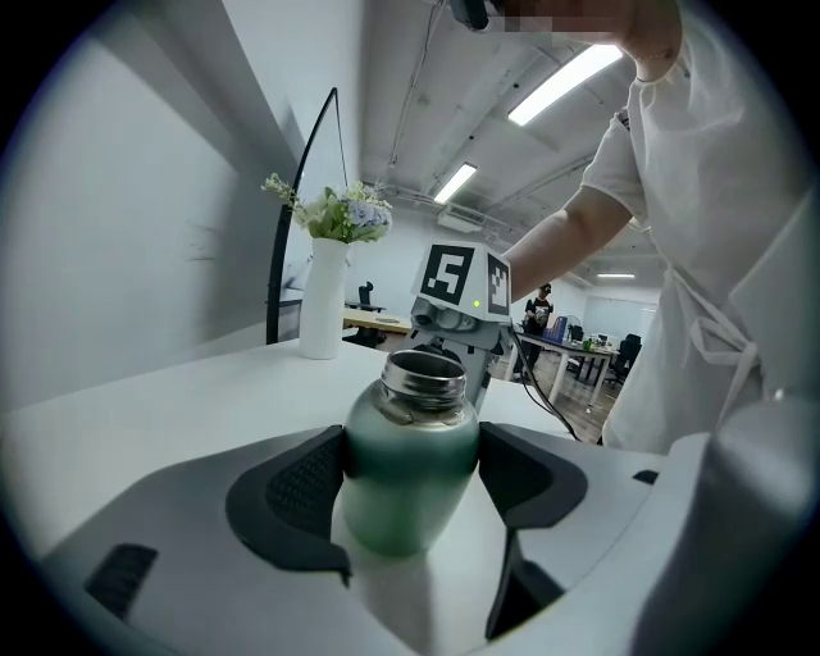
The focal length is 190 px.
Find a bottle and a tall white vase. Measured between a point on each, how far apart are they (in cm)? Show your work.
Bottle: at (411, 429), depth ≈ 8.2 cm
Tall white vase: at (323, 304), depth ≈ 35.6 cm
Difference across the image ≈ 19.5 cm
Depth difference = 35.6 - 8.2 = 27.4 cm
Straight-line distance = sqrt(difference across the image^2 + depth difference^2) = sqrt(19.5^2 + 27.4^2) = 33.6 cm
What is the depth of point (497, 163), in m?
2.368
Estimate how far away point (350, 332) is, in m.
2.023
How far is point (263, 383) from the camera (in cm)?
23.7
